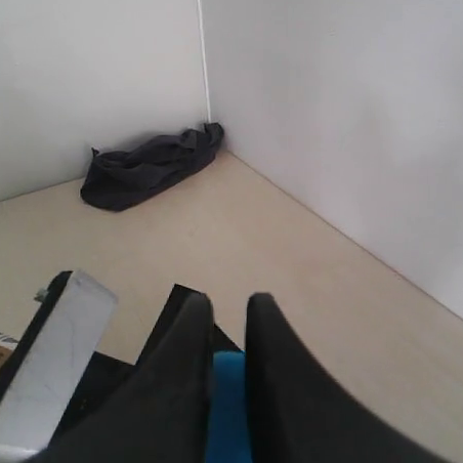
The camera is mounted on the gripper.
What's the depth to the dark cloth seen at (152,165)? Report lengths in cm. 76.6cm or so.
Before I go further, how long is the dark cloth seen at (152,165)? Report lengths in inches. Roughly 9.0in at its longest.
